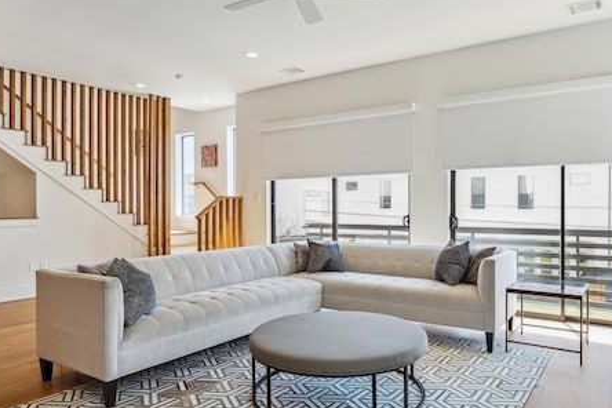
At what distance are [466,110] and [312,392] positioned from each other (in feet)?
11.3

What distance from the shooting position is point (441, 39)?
4600mm

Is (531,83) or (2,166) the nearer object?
(531,83)

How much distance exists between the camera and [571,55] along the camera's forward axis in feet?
13.8

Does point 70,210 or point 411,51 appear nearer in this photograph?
point 411,51

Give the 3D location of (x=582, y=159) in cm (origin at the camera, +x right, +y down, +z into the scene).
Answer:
(265, -43, 410)

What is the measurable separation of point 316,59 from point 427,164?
181 cm

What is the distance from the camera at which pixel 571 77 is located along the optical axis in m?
4.20

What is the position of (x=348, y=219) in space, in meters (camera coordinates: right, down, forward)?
(0.59, 0.22, 6.10)

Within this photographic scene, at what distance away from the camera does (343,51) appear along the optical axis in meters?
5.06

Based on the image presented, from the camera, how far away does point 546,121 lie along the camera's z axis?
4308mm

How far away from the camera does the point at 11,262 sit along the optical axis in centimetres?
587

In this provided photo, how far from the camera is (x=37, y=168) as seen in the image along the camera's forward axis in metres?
6.15

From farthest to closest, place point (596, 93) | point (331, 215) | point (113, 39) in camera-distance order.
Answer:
point (331, 215), point (113, 39), point (596, 93)

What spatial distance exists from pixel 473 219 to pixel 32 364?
4.32m

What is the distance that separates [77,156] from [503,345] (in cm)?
604

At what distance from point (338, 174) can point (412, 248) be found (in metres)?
1.75

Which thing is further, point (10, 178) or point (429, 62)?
point (10, 178)

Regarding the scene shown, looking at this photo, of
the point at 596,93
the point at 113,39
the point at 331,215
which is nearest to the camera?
the point at 596,93

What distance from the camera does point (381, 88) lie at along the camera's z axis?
5.51 m

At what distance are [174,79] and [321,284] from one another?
370cm

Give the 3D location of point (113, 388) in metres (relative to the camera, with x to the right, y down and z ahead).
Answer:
(-1.12, 1.09, 2.68)

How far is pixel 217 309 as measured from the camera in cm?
325
